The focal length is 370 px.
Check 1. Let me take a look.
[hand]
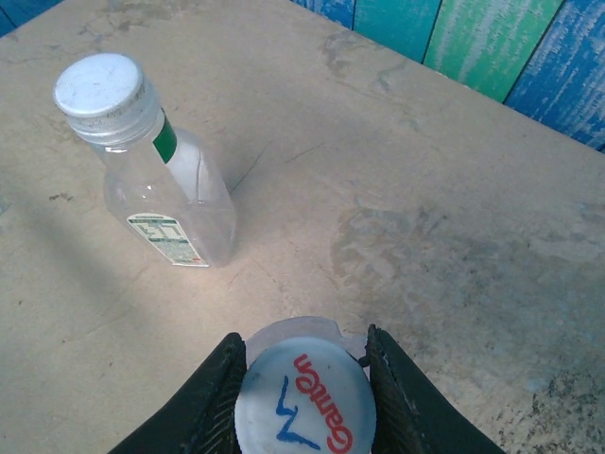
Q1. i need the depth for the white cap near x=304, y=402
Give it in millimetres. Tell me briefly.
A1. Estimated at 79 mm.

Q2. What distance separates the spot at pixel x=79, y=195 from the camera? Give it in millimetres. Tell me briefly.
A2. 330 mm, roughly.

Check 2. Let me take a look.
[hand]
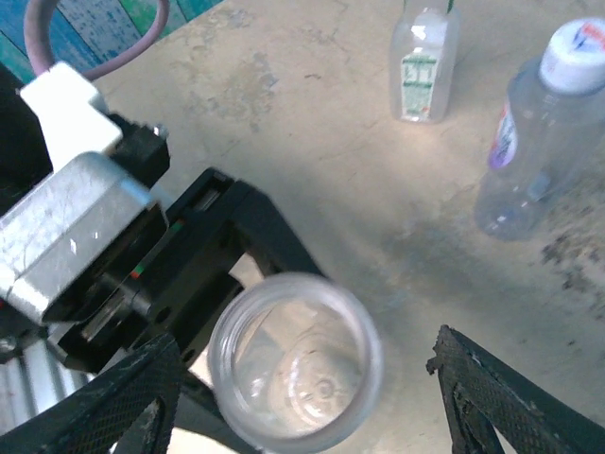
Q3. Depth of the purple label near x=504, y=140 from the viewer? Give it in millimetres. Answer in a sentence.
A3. It's roughly 227 mm from the lens.

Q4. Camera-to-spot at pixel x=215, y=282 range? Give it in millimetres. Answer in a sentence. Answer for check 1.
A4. I'd estimate 286 mm.

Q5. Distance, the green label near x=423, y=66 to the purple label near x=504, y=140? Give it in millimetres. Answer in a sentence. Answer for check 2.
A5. The distance is about 140 mm.

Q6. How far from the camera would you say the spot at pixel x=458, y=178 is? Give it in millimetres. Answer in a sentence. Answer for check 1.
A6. Its depth is about 317 mm.

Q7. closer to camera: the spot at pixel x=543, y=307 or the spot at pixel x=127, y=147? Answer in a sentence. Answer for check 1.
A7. It's the spot at pixel x=127, y=147.

